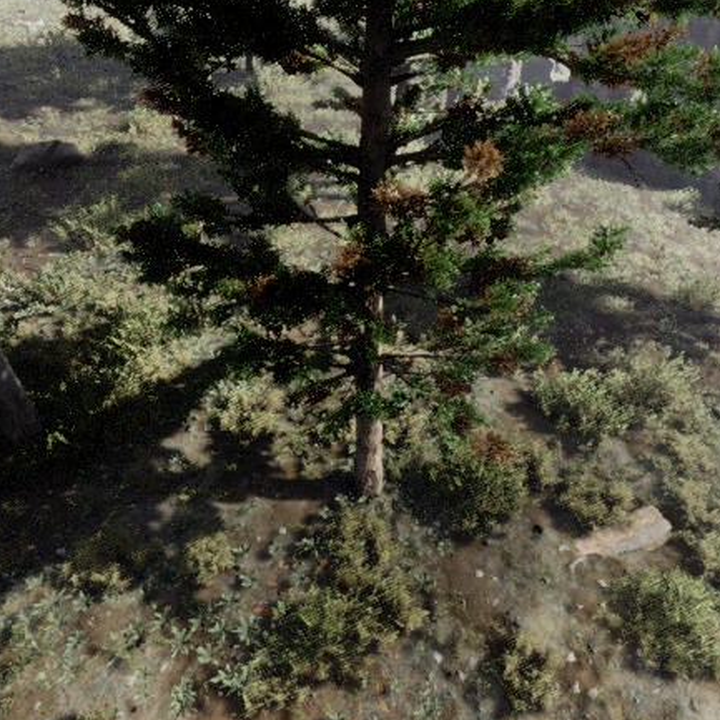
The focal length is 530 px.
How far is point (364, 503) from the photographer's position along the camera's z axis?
7533mm

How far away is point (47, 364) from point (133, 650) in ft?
18.6

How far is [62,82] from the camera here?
21.5 m

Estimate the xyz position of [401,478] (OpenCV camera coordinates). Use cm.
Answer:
(66, 176, 788)

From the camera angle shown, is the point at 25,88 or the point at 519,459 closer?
the point at 519,459

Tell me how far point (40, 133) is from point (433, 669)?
65.2ft

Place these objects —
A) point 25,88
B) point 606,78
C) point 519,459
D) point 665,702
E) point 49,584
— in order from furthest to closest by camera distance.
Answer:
point 25,88 → point 519,459 → point 49,584 → point 665,702 → point 606,78

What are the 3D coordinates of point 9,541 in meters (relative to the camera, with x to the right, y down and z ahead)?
(-4.23, 2.22, 6.93)

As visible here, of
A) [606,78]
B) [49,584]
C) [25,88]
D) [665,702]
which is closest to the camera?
[606,78]

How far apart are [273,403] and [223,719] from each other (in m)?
4.42

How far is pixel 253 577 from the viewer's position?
666 centimetres

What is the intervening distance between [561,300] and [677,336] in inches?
106

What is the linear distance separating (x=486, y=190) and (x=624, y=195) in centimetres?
1738

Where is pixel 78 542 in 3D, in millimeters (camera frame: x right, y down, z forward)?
(-3301, 2187, 6689)

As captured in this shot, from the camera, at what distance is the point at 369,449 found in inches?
281

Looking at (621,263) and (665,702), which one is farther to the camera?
(621,263)

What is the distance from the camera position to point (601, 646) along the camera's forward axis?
595cm

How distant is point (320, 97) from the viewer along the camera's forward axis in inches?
896

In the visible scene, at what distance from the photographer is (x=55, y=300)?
1115 cm

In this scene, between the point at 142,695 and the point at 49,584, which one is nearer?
the point at 142,695

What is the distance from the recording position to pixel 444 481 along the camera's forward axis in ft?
25.6

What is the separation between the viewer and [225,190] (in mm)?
15747

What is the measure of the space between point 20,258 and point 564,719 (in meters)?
13.4
